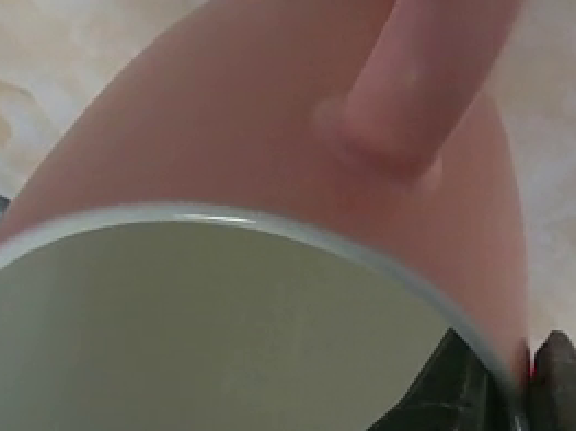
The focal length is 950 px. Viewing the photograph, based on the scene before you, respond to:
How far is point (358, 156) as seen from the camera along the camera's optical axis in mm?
119

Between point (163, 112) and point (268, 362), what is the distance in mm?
67

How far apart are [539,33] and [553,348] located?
3.45 inches

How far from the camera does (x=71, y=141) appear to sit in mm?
136

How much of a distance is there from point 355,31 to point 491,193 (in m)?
0.031

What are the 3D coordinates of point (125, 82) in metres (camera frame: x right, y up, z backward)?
(-0.022, 0.019, -0.146)

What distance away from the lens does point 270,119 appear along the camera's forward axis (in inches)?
4.89

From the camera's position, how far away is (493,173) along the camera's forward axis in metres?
0.140

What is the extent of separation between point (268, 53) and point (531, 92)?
85 millimetres

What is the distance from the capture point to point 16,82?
0.265 metres

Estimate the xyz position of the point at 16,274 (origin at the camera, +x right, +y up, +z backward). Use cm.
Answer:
(-3.7, -0.8, -14.6)

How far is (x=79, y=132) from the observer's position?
13.8cm

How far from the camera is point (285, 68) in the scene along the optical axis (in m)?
0.133

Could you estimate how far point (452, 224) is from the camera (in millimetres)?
122

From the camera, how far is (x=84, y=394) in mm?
166

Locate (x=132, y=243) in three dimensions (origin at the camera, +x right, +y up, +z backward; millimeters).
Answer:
(-25, -5, -172)

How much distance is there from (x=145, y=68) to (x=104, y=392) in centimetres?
5.7
